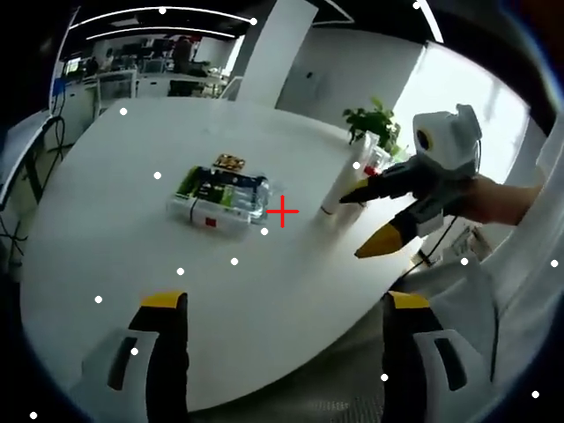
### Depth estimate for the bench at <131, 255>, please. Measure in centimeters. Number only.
16.6

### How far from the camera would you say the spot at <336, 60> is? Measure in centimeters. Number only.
230.8

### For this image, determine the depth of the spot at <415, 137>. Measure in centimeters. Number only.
15.5

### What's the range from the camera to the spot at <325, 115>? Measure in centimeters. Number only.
281.5

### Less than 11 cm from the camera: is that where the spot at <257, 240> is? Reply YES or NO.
NO

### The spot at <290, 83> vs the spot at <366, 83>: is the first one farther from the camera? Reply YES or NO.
YES

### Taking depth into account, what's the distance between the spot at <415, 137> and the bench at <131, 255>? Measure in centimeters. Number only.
35.8

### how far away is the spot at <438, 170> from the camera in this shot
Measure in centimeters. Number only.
15.0

